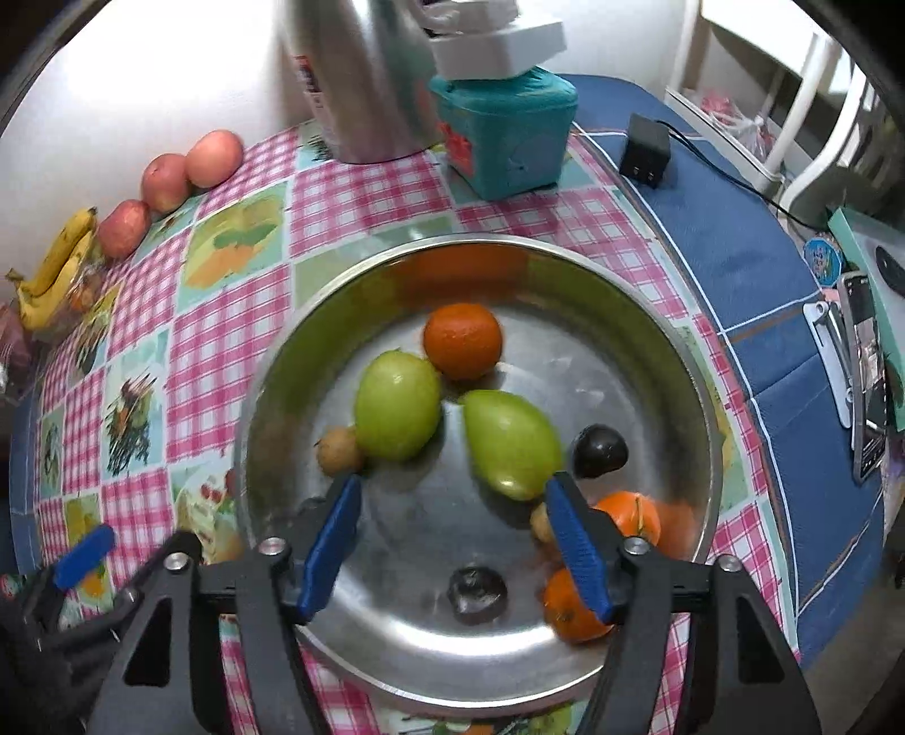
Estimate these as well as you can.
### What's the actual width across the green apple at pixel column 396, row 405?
Approx. 0.04 m

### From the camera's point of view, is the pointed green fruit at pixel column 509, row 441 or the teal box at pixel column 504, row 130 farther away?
The teal box

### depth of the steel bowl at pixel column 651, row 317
Approx. 0.15 m

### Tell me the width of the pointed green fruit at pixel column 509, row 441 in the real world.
Approx. 0.04 m

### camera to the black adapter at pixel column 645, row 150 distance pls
Approx. 0.19 m

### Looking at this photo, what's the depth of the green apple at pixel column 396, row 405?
Approx. 0.14 m

